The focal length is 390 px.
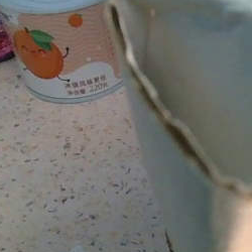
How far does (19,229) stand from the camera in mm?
193

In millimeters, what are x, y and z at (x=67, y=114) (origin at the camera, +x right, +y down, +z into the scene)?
(-35, -7, 254)

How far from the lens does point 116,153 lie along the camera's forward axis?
221 millimetres

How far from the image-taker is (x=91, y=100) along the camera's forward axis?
261mm

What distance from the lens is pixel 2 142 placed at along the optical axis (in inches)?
9.52

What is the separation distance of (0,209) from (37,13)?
0.10m

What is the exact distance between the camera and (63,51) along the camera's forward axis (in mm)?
238

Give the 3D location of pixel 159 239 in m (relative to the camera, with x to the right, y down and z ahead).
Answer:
(0.015, 0.051, 0.175)

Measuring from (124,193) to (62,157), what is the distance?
0.05 metres

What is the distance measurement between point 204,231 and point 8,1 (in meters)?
0.22

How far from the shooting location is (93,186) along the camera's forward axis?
20.6 cm

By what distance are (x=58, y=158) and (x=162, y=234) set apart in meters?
0.08

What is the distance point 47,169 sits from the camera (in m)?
0.22

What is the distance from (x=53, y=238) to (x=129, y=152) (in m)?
0.06

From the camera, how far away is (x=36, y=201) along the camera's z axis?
0.20m

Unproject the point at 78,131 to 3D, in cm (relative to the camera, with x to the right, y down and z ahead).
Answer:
(-2.7, 0.4, 24.0)

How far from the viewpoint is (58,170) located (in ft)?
0.71

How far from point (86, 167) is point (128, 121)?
0.04m
